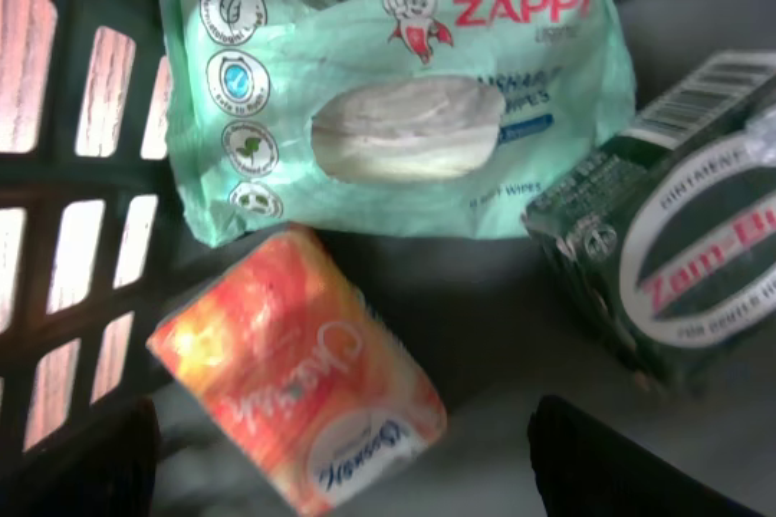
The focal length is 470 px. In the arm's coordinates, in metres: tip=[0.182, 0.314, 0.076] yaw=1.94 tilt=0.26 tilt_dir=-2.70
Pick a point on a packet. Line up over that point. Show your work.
Packet: pixel (309, 385)
Spot straight below the gripper: (338, 360)
Offset right in the image ~ -0.008 m
Offset up in the image ~ -0.008 m
Image right, in the arm's axes = (cos(yaw), sin(yaw)) = (cos(1.94), sin(1.94)) = (-0.361, 0.933)
Image up, in the arm's axes = (-sin(yaw), cos(yaw)) = (-0.933, -0.361)
Move = offset right * image right + offset up * image up = -0.008 * (-0.361, 0.933) + (-0.008) * (-0.933, -0.361) = (0.010, -0.005) m
New position = tip + move = (0.182, 0.314) + (0.010, -0.005) = (0.192, 0.309) m
Distance to move = sqrt(0.010**2 + (-0.005)**2) = 0.011 m
Lined up already (within 0.02 m)? 0.011 < 0.02, so yes
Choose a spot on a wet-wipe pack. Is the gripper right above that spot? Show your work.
Wet-wipe pack: pixel (477, 86)
Spot straight below the gripper: (338, 360)
Offset right in the image ~ 0.030 m
Offset up in the image ~ 0.069 m
Image right, in the arm's axes = (cos(yaw), sin(yaw)) = (cos(1.94), sin(1.94)) = (-0.361, 0.933)
Image up, in the arm's axes = (-sin(yaw), cos(yaw)) = (-0.933, -0.361)
Move = offset right * image right + offset up * image up = 0.030 * (-0.361, 0.933) + 0.069 * (-0.933, -0.361) = (-0.075, 0.003) m
New position = tip + move = (0.182, 0.314) + (-0.075, 0.003) = (0.107, 0.317) m
Distance to move = sqrt((-0.075)**2 + 0.003**2) = 0.075 m
Lined up (within 0.02 m)? 0.075 >= 0.02, so no
